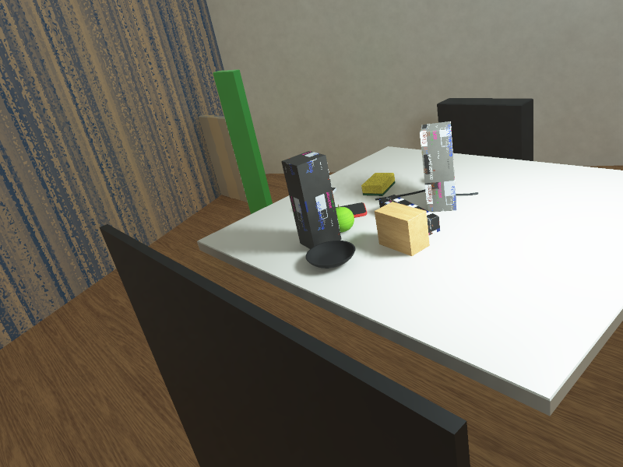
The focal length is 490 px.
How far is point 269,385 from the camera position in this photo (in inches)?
29.50

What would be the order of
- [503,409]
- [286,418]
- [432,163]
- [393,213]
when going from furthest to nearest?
[503,409] > [432,163] > [393,213] > [286,418]

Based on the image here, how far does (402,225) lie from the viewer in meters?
0.998

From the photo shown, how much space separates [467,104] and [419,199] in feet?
4.056

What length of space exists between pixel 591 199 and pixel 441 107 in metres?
1.426

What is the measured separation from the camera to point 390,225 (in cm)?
102.9

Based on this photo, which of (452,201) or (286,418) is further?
(452,201)

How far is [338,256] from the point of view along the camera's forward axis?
106.7cm

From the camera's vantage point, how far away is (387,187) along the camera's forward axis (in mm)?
1351

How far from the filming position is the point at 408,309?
85.5 centimetres

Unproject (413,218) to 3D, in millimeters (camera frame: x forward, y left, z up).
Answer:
(987, -204, 30)

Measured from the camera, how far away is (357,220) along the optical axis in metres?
1.222

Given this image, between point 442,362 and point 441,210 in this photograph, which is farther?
point 441,210

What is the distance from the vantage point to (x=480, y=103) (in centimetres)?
224.7

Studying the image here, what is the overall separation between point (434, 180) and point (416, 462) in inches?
29.32

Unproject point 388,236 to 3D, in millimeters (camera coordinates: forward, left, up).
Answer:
(1048, -165, -6)

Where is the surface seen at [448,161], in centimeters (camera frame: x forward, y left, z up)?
(111.6, -31.0, 16.3)

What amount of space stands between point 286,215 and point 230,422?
559mm

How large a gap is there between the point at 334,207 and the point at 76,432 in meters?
1.665

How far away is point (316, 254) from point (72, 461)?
151.7 cm

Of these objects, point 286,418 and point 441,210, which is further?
point 441,210

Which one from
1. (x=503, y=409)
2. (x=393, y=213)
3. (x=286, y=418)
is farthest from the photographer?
(x=503, y=409)

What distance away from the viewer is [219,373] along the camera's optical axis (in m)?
0.914
